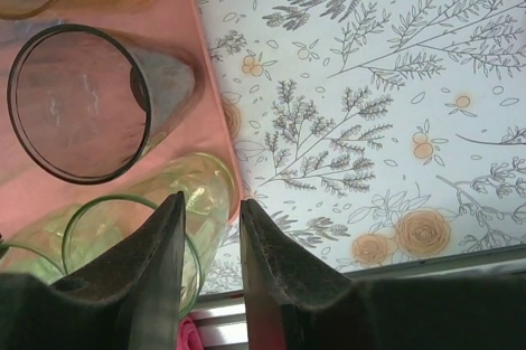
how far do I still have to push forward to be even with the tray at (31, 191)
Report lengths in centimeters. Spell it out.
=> Sixteen centimetres
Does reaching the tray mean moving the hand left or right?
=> Left
